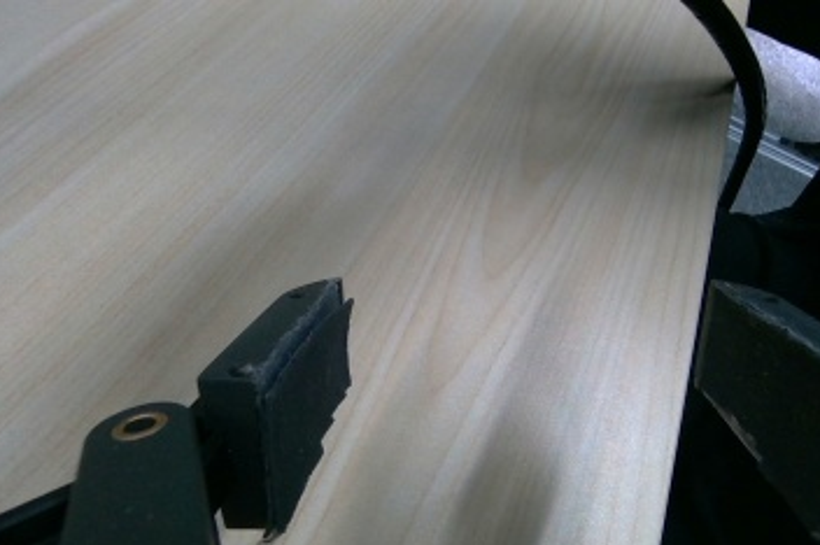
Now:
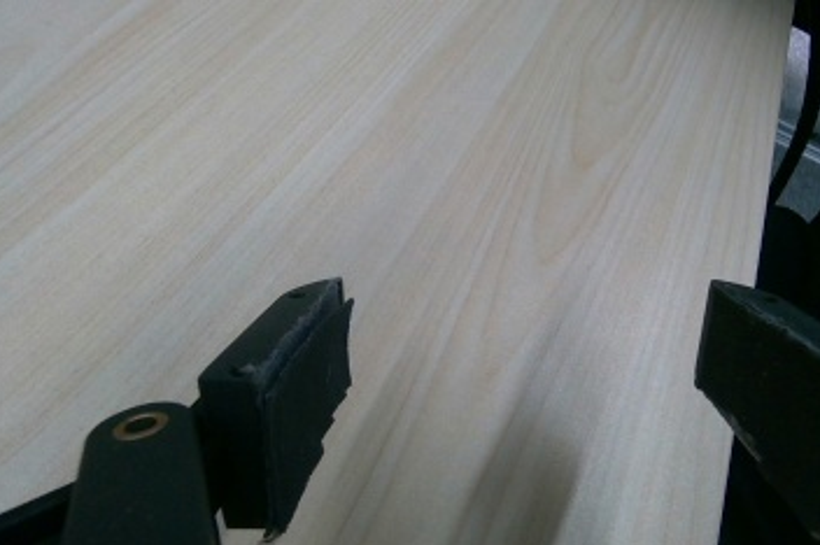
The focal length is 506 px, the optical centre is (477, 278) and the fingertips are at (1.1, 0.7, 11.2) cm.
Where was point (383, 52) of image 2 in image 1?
[335, 71]
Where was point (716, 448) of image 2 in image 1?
[659, 457]
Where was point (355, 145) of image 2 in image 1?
[304, 164]
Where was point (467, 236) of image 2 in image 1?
[414, 253]
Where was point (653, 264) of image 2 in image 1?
[601, 277]
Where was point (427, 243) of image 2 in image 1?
[374, 261]
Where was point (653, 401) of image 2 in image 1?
[598, 414]
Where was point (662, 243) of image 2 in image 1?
[610, 256]
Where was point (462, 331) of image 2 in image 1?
[407, 348]
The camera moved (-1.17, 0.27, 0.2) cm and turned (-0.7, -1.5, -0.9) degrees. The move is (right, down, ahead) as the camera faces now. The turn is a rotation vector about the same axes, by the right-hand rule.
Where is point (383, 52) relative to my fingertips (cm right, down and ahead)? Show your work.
In image 1: (335, 71)
Lens distortion: small
With the camera's turn undone = (335, 71) rotated by (0.7, 1.5, 0.9) degrees = (352, 63)
Parallax in x = 352 − 383 = -31 px
Pixels from centre = 352 − 477 = -125 px
Depth = (focal length × move right − pixels from centre × move ahead) ÷ parallax = (506 × (-1.17) − (-125) × 0.2) ÷ (-31) = (-592.02 − (-25)) ÷ (-31) = -567.02 ÷ (-31) = 18.3 cm
Right of the camera = (x − centre x) × depth ÷ focal length = (383 − 477) × 18.3 ÷ 506 = -3.4 cm
Down from the camera = (y − centre y) × depth ÷ focal length = (52 − 278) × 18.3 ÷ 506 = -8.2 cm
From the fingertips = (right, down, depth) − fingertips = (-3.4, -8.2, 18.3) − (1.1, 0.7, 11.2) = (-4.5, -8.9, 7.1) cm
Between the fingers? no
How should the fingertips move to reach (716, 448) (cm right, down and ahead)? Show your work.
In image 1: (659, 457)
Lens distortion: small
With the camera's turn undone = (659, 457) rotated by (0.7, 1.5, 0.9) degrees = (670, 455)
Parallax in x = 670 − 716 = -46 px
Pixels from centre = 670 − 477 = 193 px
Depth = (focal length × move right − pixels from centre × move ahead) ÷ parallax = (506 × (-1.17) − 193 × 0.2) ÷ (-46) = (-592.02 − 38.6) ÷ (-46) = -630.62 ÷ (-46) = 13.7 cm
Right of the camera = (x − centre x) × depth ÷ focal length = (716 − 477) × 13.7 ÷ 506 = 6.5 cm
Down from the camera = (y − centre y) × depth ÷ focal length = (448 − 278) × 13.7 ÷ 506 = 4.6 cm
From the fingertips = (right, down, depth) − fingertips = (6.5, 4.6, 13.7) − (1.1, 0.7, 11.2) = (5.4, 3.9, 2.5) cm
Between the fingers? no
